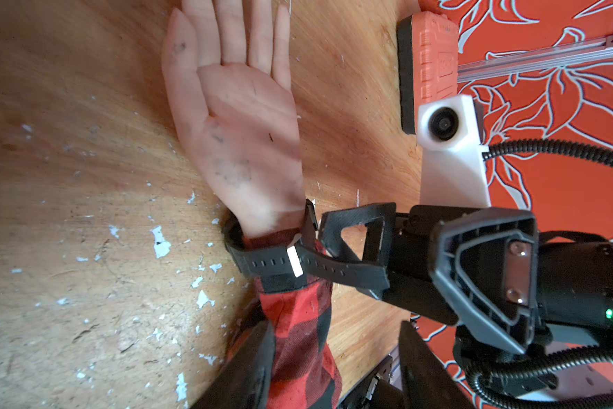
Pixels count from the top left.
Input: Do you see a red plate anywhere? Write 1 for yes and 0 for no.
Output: 0
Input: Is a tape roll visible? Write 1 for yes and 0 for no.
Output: 0
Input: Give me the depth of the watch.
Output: Approximately 6.2 in.
